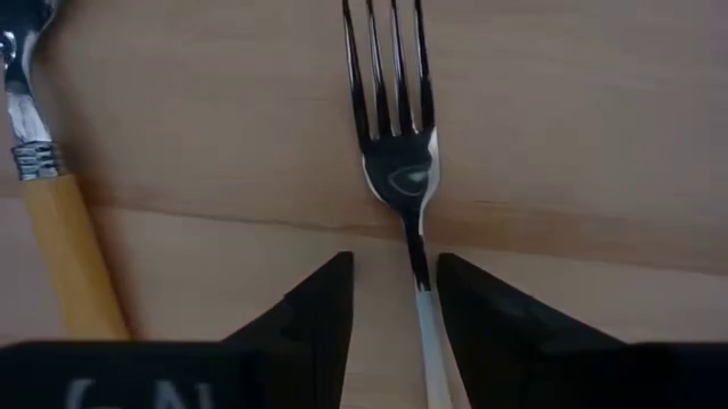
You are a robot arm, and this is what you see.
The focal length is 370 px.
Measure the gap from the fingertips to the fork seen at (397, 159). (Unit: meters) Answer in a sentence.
That's about 0.034m.
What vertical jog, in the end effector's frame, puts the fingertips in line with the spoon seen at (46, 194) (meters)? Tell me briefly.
0.026m up in the tool frame.
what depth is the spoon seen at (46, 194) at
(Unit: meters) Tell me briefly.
0.094m, roughly.
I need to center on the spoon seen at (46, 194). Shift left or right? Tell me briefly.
Left for the spoon seen at (46, 194).
